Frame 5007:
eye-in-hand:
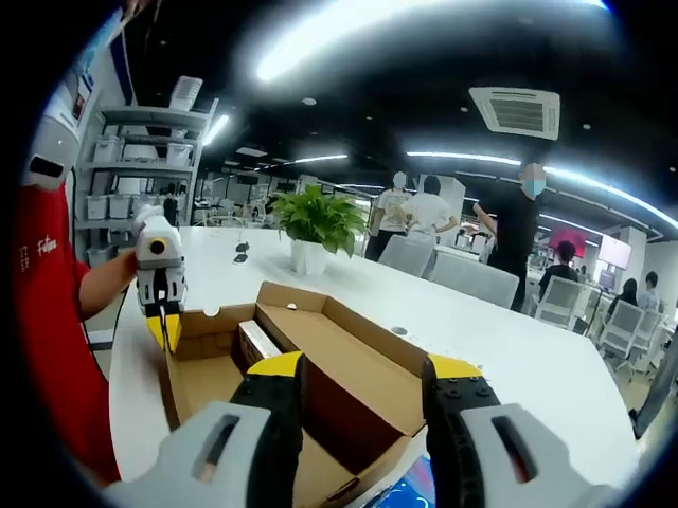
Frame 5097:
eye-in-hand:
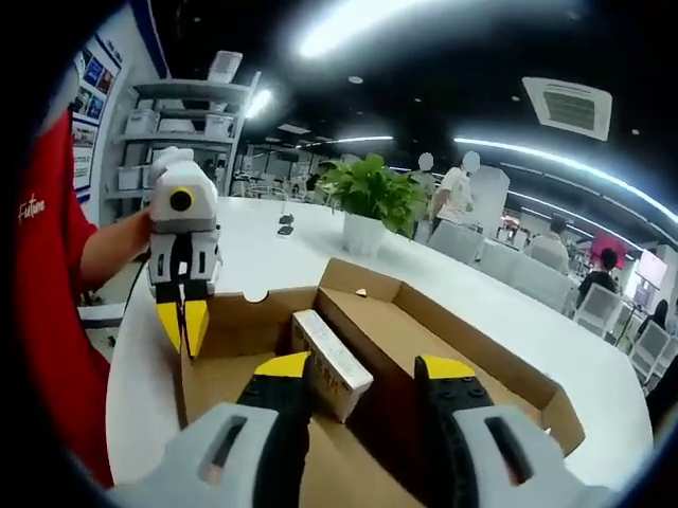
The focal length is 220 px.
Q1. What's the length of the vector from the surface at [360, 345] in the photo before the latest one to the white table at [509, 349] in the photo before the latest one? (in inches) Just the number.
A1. 17.5

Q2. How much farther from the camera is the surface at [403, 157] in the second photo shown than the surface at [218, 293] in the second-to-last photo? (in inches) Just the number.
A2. 177.0

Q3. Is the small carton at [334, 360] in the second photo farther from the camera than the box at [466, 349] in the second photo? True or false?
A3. false

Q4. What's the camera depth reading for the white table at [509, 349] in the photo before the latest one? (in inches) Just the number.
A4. 18.4

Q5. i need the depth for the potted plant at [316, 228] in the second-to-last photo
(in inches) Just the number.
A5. 29.4

